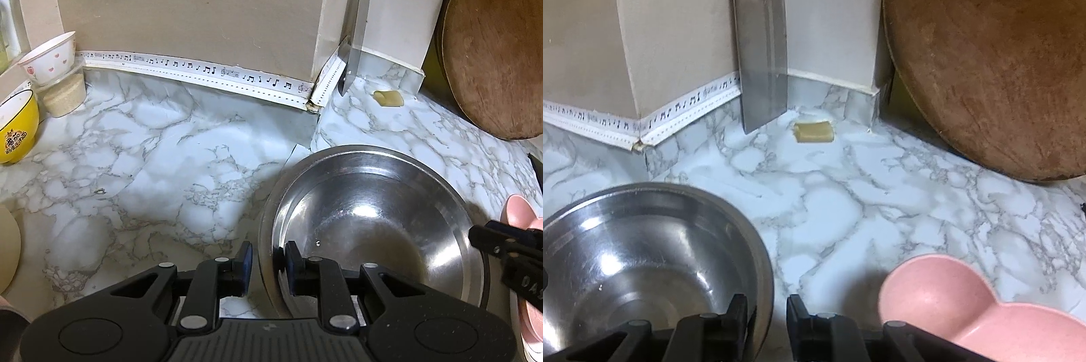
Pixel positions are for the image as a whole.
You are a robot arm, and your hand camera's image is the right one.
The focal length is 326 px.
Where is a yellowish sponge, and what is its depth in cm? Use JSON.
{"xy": [814, 132], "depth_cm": 37.0}
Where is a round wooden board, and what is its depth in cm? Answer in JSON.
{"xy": [1005, 52], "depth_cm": 24.3}
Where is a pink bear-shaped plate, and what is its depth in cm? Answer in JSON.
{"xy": [991, 321], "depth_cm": 14.7}
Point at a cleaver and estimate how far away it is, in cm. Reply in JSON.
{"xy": [764, 61], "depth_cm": 36.0}
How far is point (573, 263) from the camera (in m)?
0.190
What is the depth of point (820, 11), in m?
0.335
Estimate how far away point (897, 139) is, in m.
0.388
